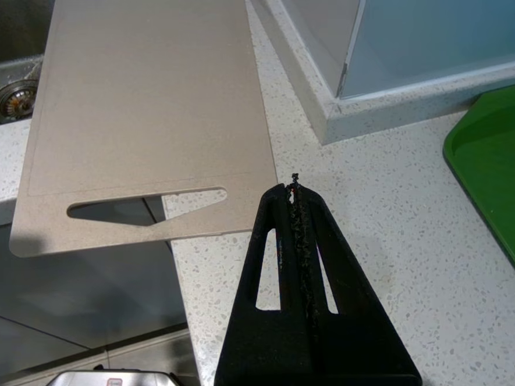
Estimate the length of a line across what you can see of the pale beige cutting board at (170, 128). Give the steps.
Real size ≈ 24.5 cm
Edge pixels: (31, 128), (266, 128)
Size in pixels = 266 - 31 = 235 px
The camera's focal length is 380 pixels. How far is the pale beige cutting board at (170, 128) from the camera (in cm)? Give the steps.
Depth = focal length · real size / size in pixels = 380 · 24.5 / 235 = 39.6 cm
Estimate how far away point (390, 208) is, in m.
0.35
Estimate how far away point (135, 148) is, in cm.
37.3
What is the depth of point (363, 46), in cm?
30.0
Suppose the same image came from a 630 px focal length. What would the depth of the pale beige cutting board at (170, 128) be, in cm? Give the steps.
Depth = focal length · real size / size in pixels = 630 · 24.5 / 235 = 65.7 cm
